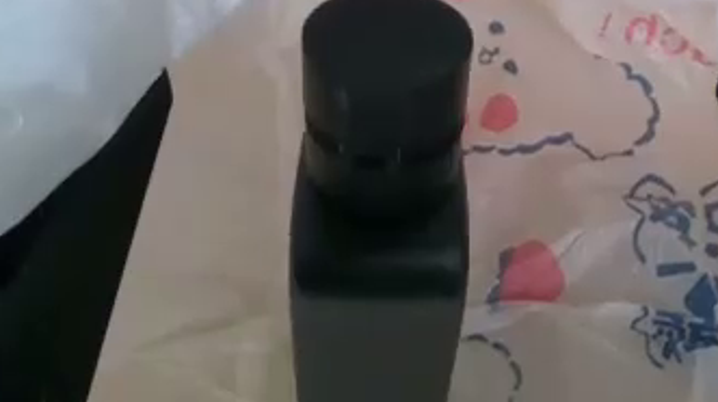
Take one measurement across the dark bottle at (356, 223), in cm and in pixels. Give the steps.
True size ≈ 3.2 cm
Opposite edges: (290, 222), (468, 226)
Apparent size = sqrt((468 - 290)^2 + (226 - 222)^2) = 178 px
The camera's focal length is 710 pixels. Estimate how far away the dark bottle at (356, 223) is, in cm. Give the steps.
Distance = focal length * true size / apparent size = 710 * 3.2 / 178 = 12.8 cm
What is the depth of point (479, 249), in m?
0.244
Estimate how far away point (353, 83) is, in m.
0.110
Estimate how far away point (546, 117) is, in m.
0.275
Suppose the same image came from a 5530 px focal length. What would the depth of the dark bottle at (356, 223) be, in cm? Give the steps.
Distance = focal length * true size / apparent size = 5530 * 3.2 / 178 = 99.4 cm
